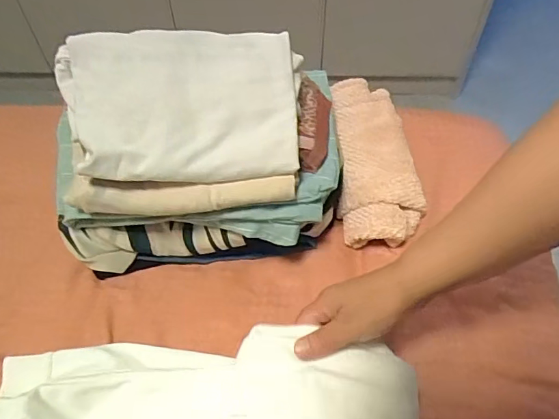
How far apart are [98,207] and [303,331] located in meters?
0.24

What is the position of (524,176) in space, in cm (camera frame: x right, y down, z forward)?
(17.1, -2.3, 33.3)

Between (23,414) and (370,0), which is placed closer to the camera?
(23,414)

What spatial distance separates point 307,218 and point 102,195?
0.21 m

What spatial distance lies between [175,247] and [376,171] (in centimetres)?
26.2

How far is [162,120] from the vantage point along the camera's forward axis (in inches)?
18.73

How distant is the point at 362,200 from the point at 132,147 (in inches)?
10.86

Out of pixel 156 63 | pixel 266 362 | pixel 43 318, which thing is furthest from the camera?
pixel 43 318

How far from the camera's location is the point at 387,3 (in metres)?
1.22

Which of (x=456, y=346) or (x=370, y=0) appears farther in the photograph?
(x=370, y=0)

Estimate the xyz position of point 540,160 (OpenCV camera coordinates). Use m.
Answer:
(0.178, -0.033, 0.326)

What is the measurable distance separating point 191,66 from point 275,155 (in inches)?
5.13

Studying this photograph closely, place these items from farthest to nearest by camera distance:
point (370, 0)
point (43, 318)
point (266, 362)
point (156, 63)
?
point (370, 0) > point (43, 318) > point (156, 63) > point (266, 362)

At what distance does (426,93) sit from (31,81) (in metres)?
1.36

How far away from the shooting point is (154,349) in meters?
0.52

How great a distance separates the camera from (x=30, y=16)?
1.36m

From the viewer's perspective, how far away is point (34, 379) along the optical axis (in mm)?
492

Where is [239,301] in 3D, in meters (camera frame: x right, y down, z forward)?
(-0.047, 0.110, 0.567)

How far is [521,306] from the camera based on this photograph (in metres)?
0.55

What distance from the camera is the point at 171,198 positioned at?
1.611ft

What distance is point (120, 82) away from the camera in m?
0.48

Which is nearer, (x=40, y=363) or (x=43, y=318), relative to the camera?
(x=40, y=363)

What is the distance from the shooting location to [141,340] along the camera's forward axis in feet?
1.74
